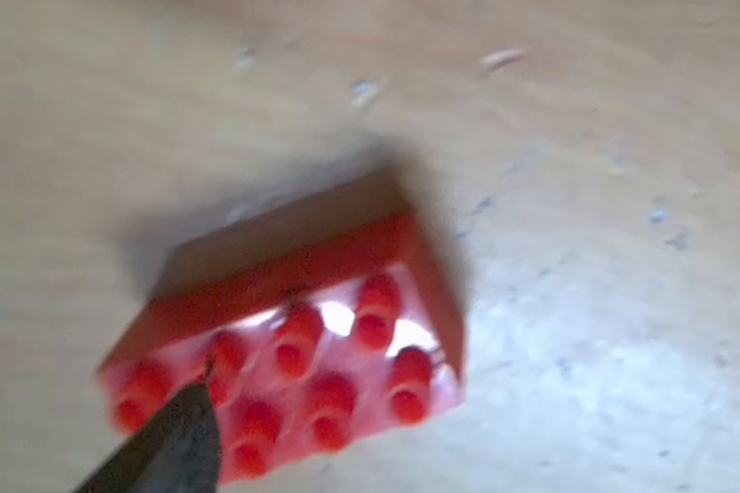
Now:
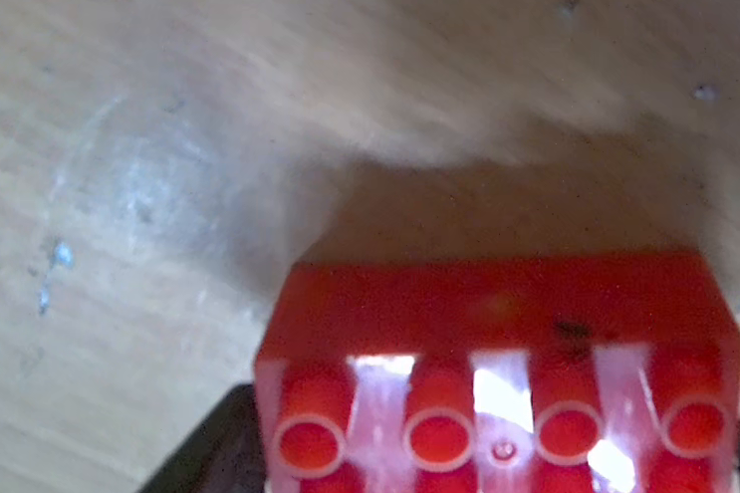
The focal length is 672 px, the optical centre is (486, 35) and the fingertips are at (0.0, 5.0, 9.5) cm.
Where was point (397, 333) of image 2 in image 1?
[190, 326]
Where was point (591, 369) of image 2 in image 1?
[310, 313]
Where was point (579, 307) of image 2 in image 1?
[302, 266]
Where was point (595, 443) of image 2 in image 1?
[309, 362]
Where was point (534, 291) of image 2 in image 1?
[282, 274]
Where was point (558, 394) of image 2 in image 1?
[280, 335]
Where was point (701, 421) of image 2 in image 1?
[374, 328]
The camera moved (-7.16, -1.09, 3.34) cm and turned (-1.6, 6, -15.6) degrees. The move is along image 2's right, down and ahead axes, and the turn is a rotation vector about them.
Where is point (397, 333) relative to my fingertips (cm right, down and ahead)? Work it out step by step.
Same point in image 1: (190, 326)
Lens distortion: small
With the camera's turn undone = (190, 326) rotated by (1.6, -6, 15.6) degrees = (36, 217)
Shift in x = 36 − 397 = -361 px
Pixels from centre = 36 − 486 = -450 px
Depth = (focal length × move right − pixels from centre × move ahead) ÷ shift = (672 × (-7.16) − (-450) × 3.34) ÷ (-361) = (-4811.52 − (-1503)) ÷ (-361) = -3308.52 ÷ (-361) = 9.2 cm
Right of the camera ≈ -1.2 cm
Down from the camera ≈ 3.8 cm
From the fingertips = (right, down, depth) − fingertips = (-1.2, 3.8, 9.2) − (0.0, 5.0, 9.5) = (-1.2, -1.2, -0.3) cm
Between the fingers? maybe
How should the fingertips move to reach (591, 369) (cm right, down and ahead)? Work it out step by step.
Same point in image 1: (310, 313)
Lens distortion: small
With the camera's turn undone = (310, 313) rotated by (1.6, -6, 15.6) degrees = (167, 233)
Shift in x = 167 − 591 = -424 px
Pixels from centre = 167 − 486 = -319 px
Depth = (focal length × move right − pixels from centre × move ahead) ÷ shift = (672 × (-7.16) − (-319) × 3.34) ÷ (-424) = (-4811.52 − (-1065.46)) ÷ (-424) = -3746.06 ÷ (-424) = 8.8 cm
Right of the camera ≈ 1.4 cm
Down from the camera ≈ 4.1 cm
From the fingertips = (right, down, depth) − fingertips = (1.4, 4.1, 8.8) − (0.0, 5.0, 9.5) = (1.4, -0.9, -0.7) cm
Between the fingers? maybe
